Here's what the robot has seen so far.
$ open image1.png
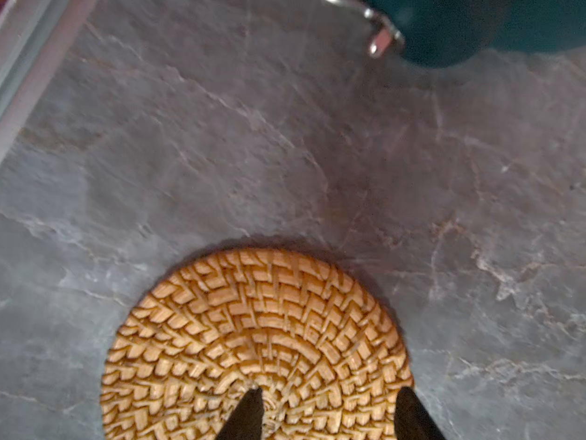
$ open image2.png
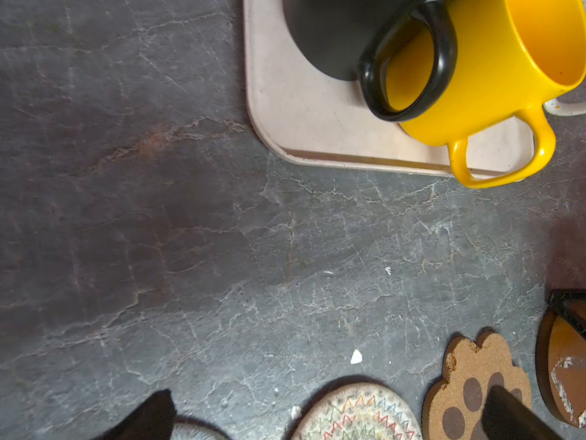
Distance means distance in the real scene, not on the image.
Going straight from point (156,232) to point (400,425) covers 19 centimeters.
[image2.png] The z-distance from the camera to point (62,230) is 16 centimeters.
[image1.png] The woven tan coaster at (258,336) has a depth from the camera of 11 centimeters.
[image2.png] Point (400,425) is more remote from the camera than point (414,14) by 5 centimeters.
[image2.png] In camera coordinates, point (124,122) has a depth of 17 centimeters.
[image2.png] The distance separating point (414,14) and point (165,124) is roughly 14 centimeters.
